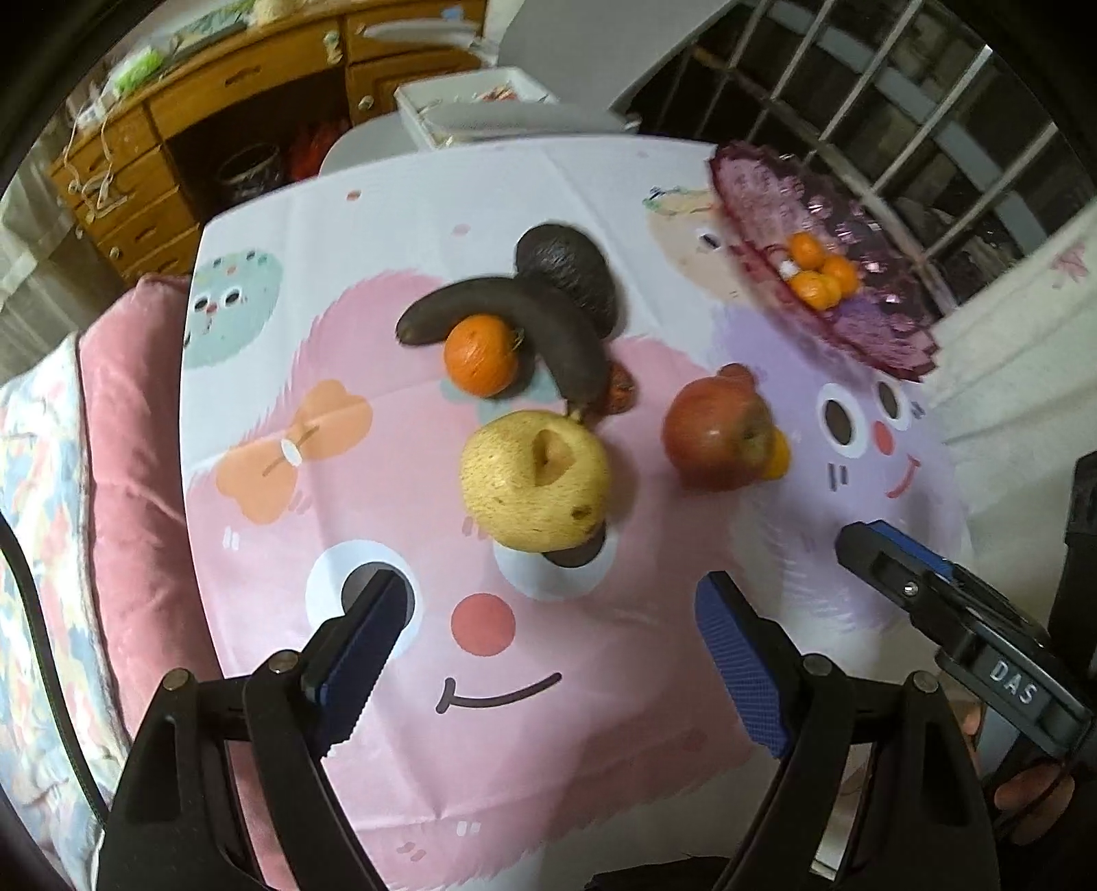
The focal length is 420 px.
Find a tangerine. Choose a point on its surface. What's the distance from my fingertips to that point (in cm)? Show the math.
Where the fingertips would meet: pixel (545, 575), depth ≈ 13.1 cm
Tangerine: pixel (482, 355), depth ≈ 21.1 cm
Forward = object depth − fingertip depth = 21.1 − 13.1 = 8.0 cm
Right of the fingertips ≈ -3.3 cm
Down from the fingertips ≈ -9.1 cm
Distance = √(forward² + right² + down²) = √(8.0² + (-3.3)² + (-9.1)²) = 12.6 cm
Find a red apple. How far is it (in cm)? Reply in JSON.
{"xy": [717, 432], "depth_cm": 20.2}
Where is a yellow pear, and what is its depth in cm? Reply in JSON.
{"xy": [535, 480], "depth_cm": 18.0}
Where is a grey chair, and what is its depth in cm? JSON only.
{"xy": [522, 117], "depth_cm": 31.8}
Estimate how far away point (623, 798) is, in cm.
19.1
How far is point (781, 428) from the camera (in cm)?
27.5
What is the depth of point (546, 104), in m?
0.328
